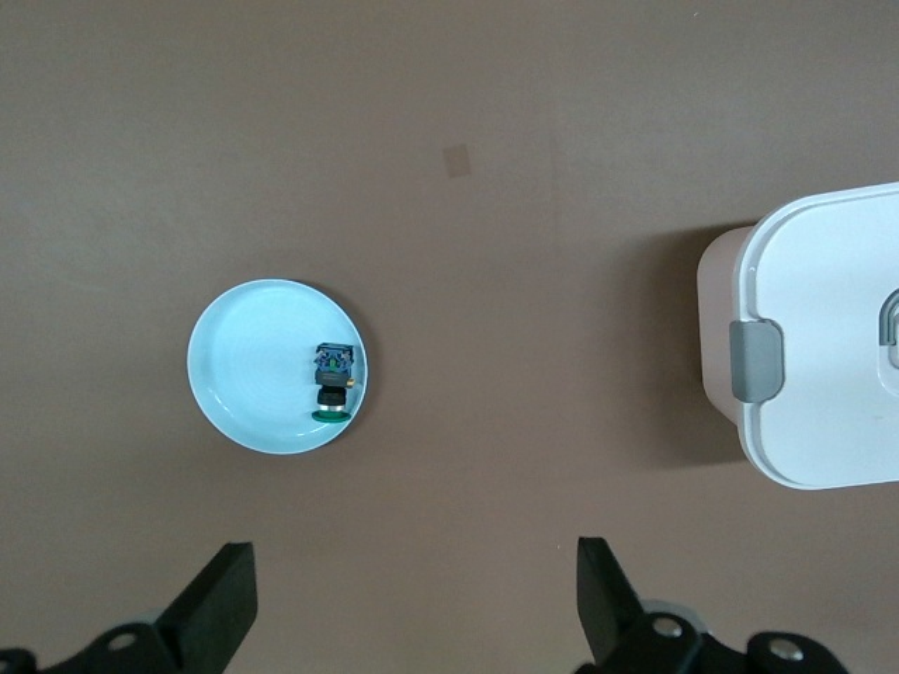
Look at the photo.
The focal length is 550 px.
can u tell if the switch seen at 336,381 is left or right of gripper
left
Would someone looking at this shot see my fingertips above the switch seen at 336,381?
no
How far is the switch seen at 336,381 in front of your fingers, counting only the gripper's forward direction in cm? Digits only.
38.1
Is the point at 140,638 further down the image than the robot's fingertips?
yes
